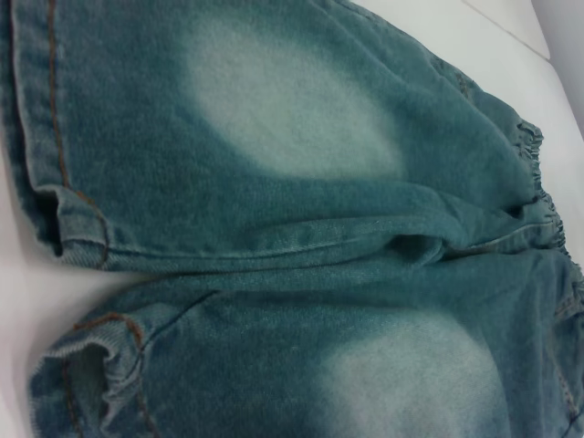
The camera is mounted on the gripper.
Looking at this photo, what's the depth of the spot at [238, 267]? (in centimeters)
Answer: 23.1 centimetres
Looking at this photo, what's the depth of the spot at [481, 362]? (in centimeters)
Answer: 36.2 centimetres
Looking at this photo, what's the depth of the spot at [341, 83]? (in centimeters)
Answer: 35.9 centimetres
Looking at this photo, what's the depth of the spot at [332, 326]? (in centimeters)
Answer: 26.6 centimetres
